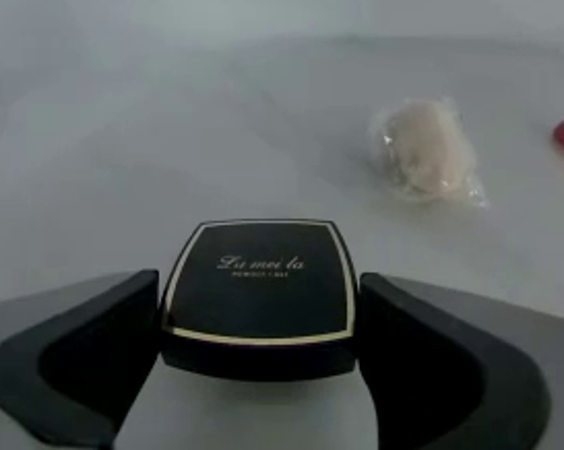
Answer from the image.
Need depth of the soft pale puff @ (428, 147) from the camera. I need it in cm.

about 16.8 cm

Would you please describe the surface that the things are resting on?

A plain, pale grey surface

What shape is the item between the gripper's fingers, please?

Roughly square with rounded corners

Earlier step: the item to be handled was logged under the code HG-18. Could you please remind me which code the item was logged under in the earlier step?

The item was logged under the code HG-18.

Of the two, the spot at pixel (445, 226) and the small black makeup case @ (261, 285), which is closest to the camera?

the small black makeup case @ (261, 285)

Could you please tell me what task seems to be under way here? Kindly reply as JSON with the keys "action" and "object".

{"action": "gripping", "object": "black powder case"}

